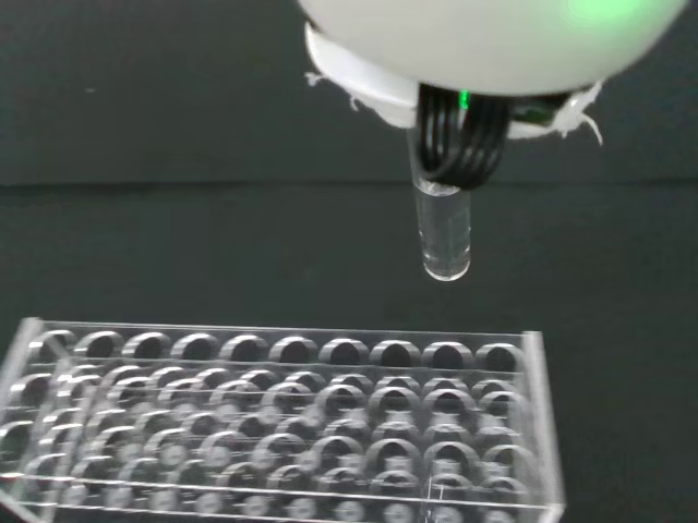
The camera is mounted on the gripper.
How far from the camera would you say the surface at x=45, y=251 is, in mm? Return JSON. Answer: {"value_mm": 457}
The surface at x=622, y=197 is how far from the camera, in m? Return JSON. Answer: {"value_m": 0.454}
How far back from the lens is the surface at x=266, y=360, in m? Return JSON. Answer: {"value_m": 0.388}
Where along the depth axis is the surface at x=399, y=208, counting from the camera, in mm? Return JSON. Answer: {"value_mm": 461}
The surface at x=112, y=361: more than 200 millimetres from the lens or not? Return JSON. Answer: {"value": true}
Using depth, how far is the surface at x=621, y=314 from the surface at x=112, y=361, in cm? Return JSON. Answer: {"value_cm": 29.8}
